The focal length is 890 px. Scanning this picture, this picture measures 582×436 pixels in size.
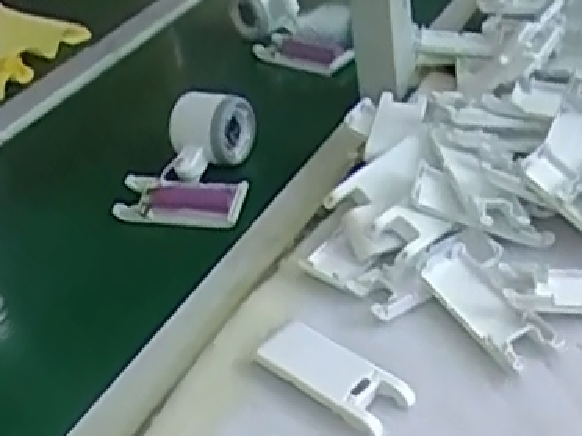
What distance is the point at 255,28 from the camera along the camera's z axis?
939 millimetres

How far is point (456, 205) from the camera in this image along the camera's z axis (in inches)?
24.15

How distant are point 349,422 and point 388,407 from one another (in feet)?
0.08

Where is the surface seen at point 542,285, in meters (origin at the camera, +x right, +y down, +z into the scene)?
(0.163, 0.044, 0.568)

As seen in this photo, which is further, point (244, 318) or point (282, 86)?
point (282, 86)

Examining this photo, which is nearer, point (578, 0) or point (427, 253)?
point (427, 253)

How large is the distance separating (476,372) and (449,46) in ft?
1.27

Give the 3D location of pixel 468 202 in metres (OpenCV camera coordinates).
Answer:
(0.123, -0.011, 0.610)

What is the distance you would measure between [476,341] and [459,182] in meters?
0.13

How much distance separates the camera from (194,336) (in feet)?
1.95

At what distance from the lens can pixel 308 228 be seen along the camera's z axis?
0.66 metres

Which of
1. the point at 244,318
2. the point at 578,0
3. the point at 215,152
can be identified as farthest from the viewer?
the point at 578,0

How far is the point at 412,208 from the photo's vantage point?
2.009 ft

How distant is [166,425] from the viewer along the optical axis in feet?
1.74

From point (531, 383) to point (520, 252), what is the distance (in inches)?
4.46

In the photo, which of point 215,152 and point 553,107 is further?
point 215,152

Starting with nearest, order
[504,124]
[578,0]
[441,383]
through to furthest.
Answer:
1. [441,383]
2. [504,124]
3. [578,0]

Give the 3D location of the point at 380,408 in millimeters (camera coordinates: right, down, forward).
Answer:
(52, 111, 514)

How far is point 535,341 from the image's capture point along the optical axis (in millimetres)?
535

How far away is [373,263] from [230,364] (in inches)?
4.67

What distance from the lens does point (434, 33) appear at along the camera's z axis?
83.2 cm

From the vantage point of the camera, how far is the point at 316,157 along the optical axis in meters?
0.70

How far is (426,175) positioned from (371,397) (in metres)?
0.18
